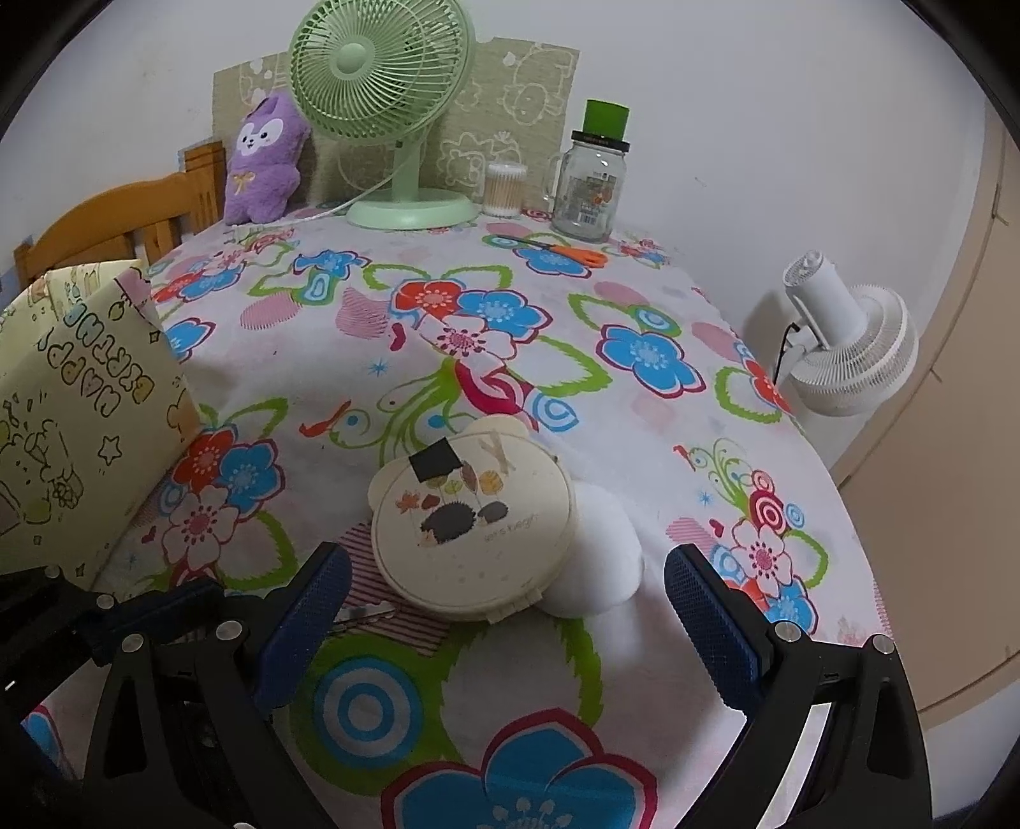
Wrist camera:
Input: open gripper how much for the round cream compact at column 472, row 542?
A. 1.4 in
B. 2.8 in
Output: B.
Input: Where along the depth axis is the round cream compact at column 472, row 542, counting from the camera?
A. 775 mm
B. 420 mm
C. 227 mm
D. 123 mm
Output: D.
